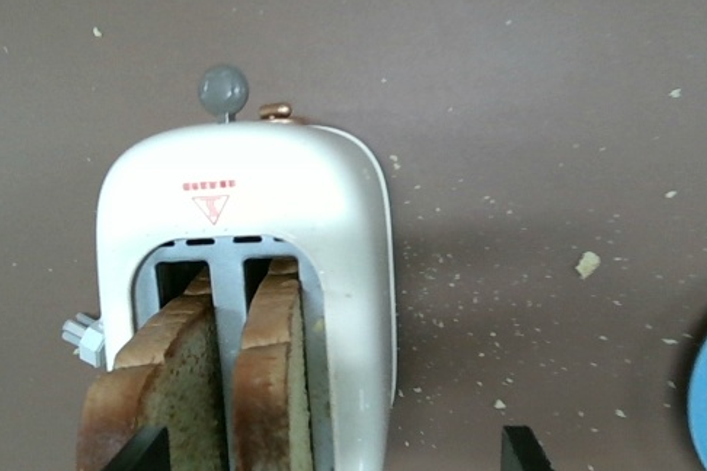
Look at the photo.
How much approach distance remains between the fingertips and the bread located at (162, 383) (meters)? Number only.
0.052

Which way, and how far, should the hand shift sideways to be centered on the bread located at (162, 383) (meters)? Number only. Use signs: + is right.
-0.071

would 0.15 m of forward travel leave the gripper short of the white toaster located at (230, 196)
No

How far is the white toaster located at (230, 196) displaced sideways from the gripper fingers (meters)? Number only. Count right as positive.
-0.052

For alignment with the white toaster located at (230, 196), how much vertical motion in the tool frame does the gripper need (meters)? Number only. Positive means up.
+0.067

